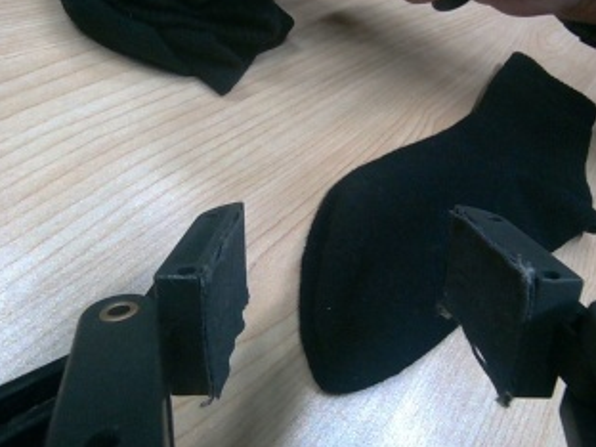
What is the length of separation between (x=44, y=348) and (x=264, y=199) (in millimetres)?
83

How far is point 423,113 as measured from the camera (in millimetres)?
225

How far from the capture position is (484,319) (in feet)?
0.278

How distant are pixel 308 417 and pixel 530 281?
76mm

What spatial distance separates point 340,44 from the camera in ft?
0.778

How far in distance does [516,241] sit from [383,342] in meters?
0.068

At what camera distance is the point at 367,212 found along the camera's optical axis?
0.166 m

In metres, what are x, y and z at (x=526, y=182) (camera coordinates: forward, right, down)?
(0.211, 0.118, -0.021)

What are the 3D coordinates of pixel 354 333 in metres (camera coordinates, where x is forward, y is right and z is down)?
(0.136, 0.019, 0.036)

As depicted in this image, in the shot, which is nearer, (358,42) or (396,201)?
(396,201)

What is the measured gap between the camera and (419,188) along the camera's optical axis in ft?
0.605

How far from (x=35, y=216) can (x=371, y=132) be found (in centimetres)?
14.3

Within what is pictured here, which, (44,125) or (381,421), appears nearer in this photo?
(381,421)

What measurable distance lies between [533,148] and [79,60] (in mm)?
235

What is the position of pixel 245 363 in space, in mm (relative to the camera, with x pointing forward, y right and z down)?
(122, -15, 41)

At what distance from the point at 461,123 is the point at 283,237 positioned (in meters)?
0.137

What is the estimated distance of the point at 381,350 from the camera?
0.136 meters

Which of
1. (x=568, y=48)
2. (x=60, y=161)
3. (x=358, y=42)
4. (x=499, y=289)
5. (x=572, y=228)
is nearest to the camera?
(x=499, y=289)

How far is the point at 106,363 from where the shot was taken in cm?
5.8

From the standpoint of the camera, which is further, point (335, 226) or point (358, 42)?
point (358, 42)

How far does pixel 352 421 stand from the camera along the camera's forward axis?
0.400 feet

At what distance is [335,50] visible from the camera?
0.760 feet

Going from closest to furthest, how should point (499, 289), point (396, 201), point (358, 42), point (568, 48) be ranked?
point (499, 289) < point (396, 201) < point (358, 42) < point (568, 48)
